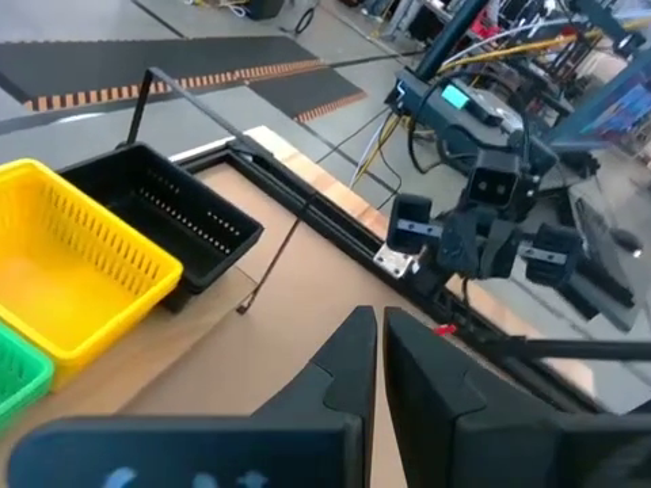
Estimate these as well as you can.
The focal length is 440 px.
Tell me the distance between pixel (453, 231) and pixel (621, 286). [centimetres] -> 76.8 centimetres
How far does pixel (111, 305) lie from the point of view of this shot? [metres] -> 0.401 metres
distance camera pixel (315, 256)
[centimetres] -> 70.0 centimetres
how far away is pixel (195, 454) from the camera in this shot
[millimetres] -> 35 millimetres
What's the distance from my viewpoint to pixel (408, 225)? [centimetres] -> 47.4 centimetres
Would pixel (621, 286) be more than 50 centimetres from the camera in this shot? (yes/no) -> yes
